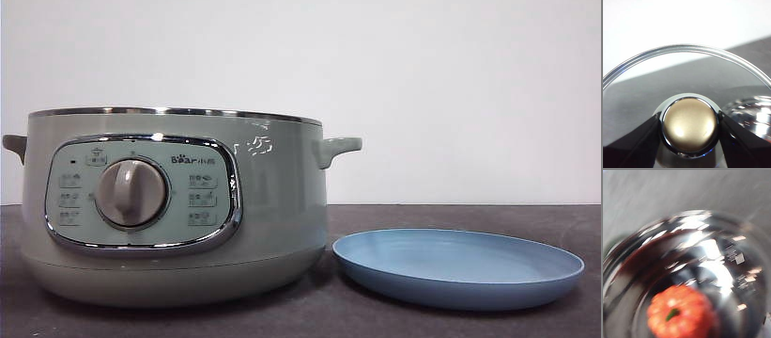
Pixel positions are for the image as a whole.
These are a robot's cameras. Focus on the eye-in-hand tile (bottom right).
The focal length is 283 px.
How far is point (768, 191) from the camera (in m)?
0.53
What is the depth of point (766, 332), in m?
0.12
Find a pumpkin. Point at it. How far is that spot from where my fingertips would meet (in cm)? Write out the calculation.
Where the fingertips would meet: at (673, 323), depth ≈ 13.4 cm
Pumpkin: at (680, 315), depth ≈ 33.3 cm
Ahead = object depth - fingertip depth = 33.3 - 13.4 = 19.9 cm
Right of the fingertips ≈ 0.8 cm
Down from the fingertips ≈ 2.8 cm
Straight-line distance = sqrt(ahead^2 + right^2 + down^2) = sqrt(19.9^2 + 0.8^2 + 2.8^2) = 20.1 cm
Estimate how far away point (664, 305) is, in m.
0.35
